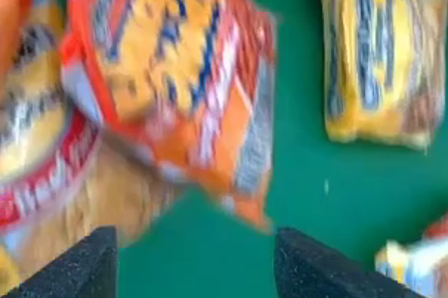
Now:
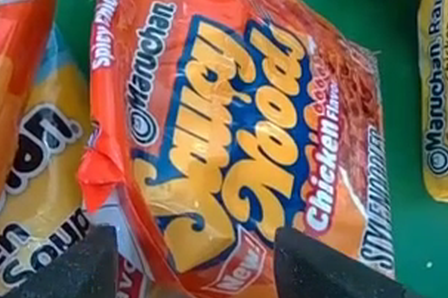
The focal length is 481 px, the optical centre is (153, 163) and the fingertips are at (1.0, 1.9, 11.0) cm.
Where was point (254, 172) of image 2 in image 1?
[173, 66]
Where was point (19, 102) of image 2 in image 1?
[23, 13]
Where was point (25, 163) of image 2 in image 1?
[25, 51]
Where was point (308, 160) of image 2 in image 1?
[211, 67]
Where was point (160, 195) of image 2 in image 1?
[111, 68]
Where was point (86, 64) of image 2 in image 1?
out of view
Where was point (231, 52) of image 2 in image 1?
out of view
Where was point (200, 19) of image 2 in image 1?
out of view
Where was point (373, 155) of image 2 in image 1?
[262, 76]
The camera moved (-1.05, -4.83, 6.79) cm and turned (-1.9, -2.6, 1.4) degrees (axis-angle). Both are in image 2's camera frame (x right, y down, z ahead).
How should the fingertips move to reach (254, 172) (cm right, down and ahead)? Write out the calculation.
Match in image 1: (173, 66)
Lens distortion: small
Without the rotation = (173, 66) rotated by (1.9, 2.6, -1.4) degrees = (193, 48)
Shift in y = 48 - 172 = -124 px
Pixels from centre = 48 - 163 = -115 px
Depth = (focal length * move down - pixels from centre * move ahead) / shift = (481 * (-4.83) - (-115) * 6.79) / (-124) = (-2323.23 - (-780.85)) / (-124) = -1542.38 / (-124) = 12.4 cm
Right of the camera = (x - centre x) * depth / focal length = (254 - 153) * 12.4 / 481 = 2.6 cm
Down from the camera = (y - centre y) * depth / focal length = (172 - 163) * 12.4 / 481 = 0.2 cm
From the fingertips = (right, down, depth) - fingertips = (2.6, 0.2, 12.4) - (1.0, 1.9, 11.0) = (1.6, -1.7, 1.4) cm
Would the fingertips close on that exact spot? no
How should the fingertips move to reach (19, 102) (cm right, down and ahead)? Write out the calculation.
Match in image 1: (23, 13)
Lens distortion: small
Without the rotation = (23, 13) rotated by (1.9, 2.6, -1.4) degrees = (41, 0)
Shift in y = 0 - 102 = -102 px
Pixels from centre = 0 - 163 = -163 px
Depth = (focal length * move down - pixels from centre * move ahead) / shift = (481 * (-4.83) - (-163) * 6.79) / (-102) = (-2323.23 - (-1106.77)) / (-102) = -1216.46 / (-102) = 11.9 cm
Right of the camera = (x - centre x) * depth / focal length = (19 - 153) * 11.9 / 481 = -3.3 cm
Down from the camera = (y - centre y) * depth / focal length = (102 - 163) * 11.9 / 481 = -1.5 cm
From the fingertips = (right, down, depth) - fingertips = (-3.3, -1.5, 11.9) - (1.0, 1.9, 11.0) = (-4.3, -3.4, 0.9) cm
Would the fingertips close on that exact spot? no
